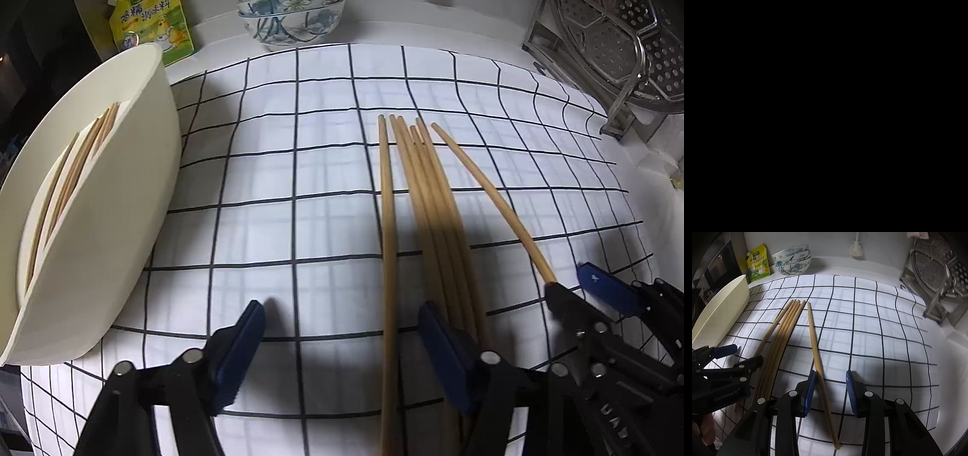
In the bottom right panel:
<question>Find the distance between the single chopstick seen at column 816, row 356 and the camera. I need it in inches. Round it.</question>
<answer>Somewhere near 6 inches.</answer>
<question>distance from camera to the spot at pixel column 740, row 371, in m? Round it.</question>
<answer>Roughly 0.08 metres from the viewpoint.</answer>
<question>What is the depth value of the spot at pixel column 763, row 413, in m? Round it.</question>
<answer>Close to 0.05 metres.</answer>
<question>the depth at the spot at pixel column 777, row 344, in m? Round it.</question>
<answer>Roughly 0.15 metres.</answer>
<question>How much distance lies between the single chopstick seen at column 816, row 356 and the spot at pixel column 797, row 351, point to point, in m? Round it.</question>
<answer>About 0.03 metres apart.</answer>
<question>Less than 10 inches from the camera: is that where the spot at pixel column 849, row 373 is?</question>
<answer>yes</answer>
